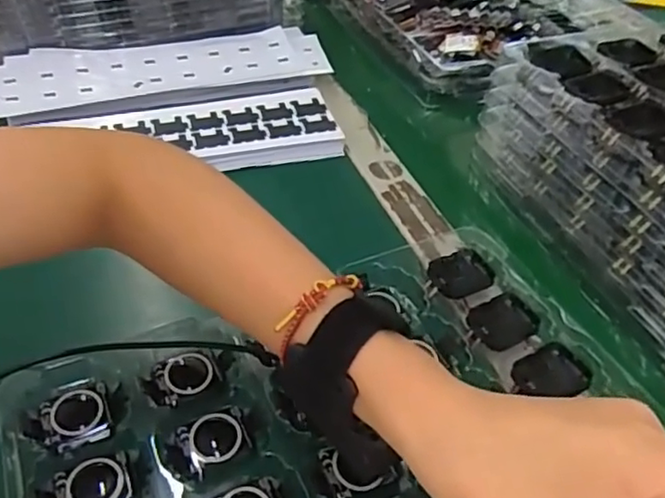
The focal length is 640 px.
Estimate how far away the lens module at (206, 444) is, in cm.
34.9
